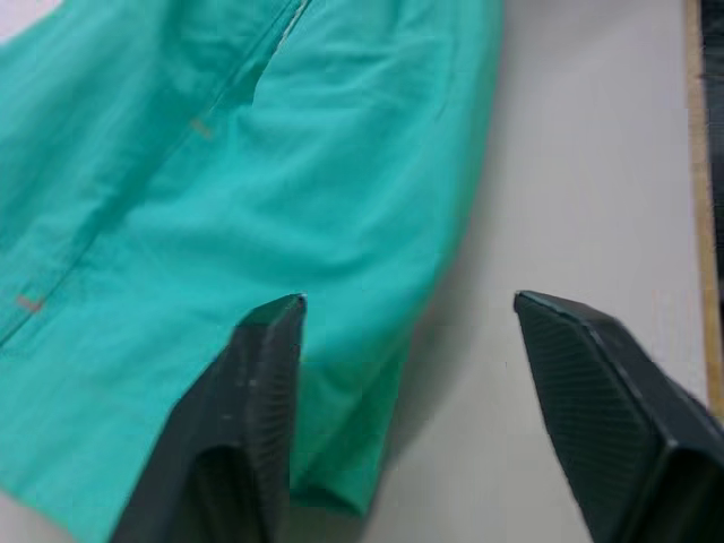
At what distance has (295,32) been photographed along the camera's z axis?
19.4 centimetres

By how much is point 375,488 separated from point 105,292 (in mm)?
110

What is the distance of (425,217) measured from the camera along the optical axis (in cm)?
13.1

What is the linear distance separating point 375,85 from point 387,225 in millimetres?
62

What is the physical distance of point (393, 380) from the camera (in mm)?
124

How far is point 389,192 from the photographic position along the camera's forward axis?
142 millimetres

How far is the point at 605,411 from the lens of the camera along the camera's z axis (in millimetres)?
66

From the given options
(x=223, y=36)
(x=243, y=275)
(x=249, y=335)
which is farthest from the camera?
(x=223, y=36)

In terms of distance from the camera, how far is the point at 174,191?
167 mm

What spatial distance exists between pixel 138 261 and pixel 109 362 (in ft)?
0.121

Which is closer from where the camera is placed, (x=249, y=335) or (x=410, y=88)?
(x=249, y=335)

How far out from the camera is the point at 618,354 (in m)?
0.066

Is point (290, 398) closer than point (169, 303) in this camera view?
Yes

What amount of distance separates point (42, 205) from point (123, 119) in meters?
0.044

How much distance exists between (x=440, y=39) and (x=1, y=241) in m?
0.180

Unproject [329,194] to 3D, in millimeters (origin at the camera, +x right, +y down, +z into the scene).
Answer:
(-11, -25, 149)

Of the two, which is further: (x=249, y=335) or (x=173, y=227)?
(x=173, y=227)

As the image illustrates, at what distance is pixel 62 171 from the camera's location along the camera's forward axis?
165 millimetres

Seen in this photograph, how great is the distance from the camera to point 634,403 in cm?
6.0

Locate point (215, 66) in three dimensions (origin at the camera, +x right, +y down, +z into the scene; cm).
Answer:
(-6.2, -8.7, 18.7)

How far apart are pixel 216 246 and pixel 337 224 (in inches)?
1.65

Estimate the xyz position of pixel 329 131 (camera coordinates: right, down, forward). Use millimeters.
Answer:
(-12, -49, 159)

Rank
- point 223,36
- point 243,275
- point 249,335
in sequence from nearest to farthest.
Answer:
1. point 249,335
2. point 243,275
3. point 223,36
